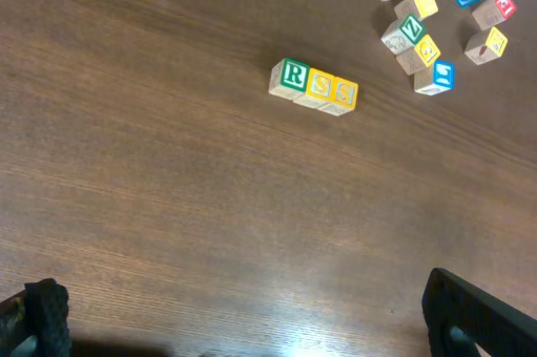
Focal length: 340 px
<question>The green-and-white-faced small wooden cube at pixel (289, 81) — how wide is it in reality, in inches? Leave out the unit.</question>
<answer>1.5</answer>
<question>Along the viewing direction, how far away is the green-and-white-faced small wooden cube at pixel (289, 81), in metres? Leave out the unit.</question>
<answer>0.348</answer>
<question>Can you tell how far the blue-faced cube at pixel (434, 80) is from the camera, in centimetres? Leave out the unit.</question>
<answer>40.7</answer>
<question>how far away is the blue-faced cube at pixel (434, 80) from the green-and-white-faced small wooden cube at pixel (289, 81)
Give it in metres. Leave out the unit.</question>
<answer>0.194</answer>
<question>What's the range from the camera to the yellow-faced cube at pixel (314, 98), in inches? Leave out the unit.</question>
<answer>14.1</answer>
